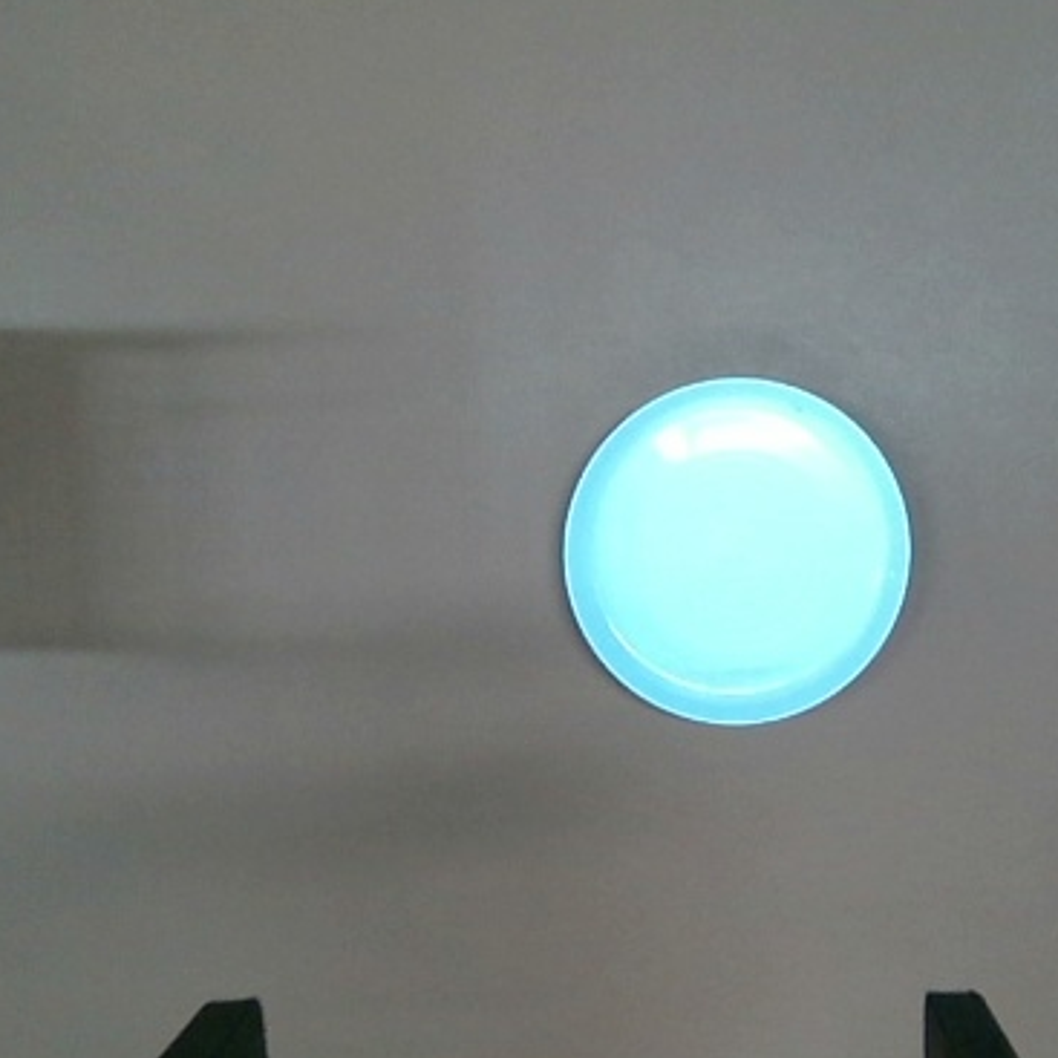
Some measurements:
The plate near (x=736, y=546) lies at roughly 61 cm from the camera.
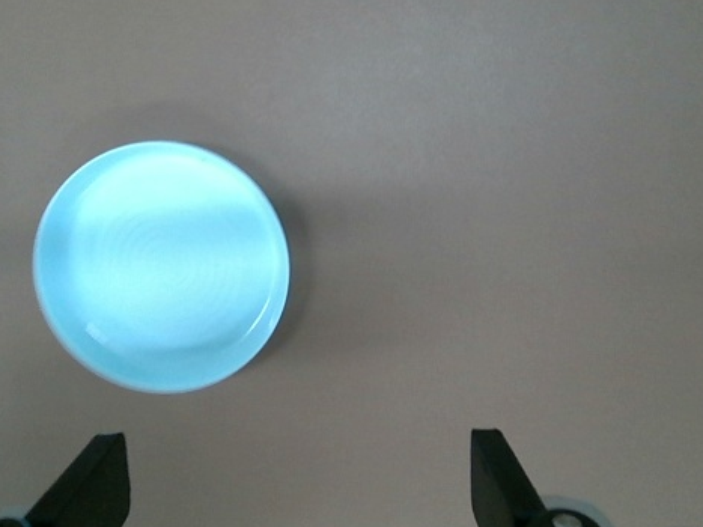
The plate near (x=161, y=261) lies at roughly 44 cm from the camera.
